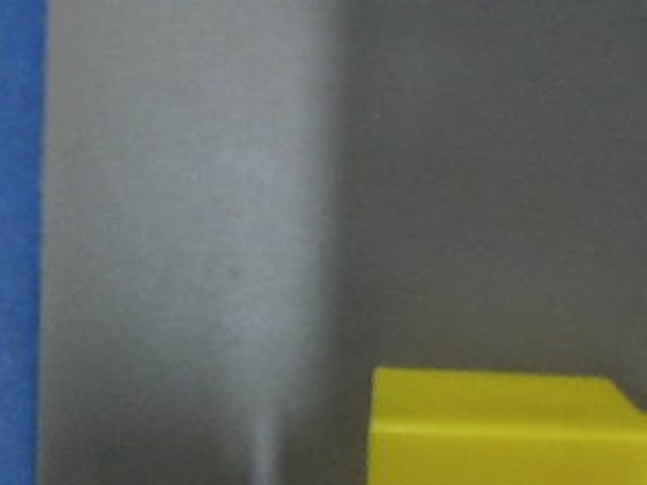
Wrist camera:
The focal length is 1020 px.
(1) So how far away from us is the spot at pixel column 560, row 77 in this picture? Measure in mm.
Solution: It's 153 millimetres away.
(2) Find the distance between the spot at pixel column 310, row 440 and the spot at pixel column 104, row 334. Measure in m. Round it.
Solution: Estimated: 0.04 metres.
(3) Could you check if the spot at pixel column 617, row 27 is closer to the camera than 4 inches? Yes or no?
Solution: no
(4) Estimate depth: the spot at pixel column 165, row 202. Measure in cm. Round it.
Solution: Its depth is about 16 centimetres.
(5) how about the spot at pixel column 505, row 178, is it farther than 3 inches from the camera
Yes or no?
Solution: yes
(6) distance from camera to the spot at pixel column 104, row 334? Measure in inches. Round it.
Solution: Depth: 6 inches.
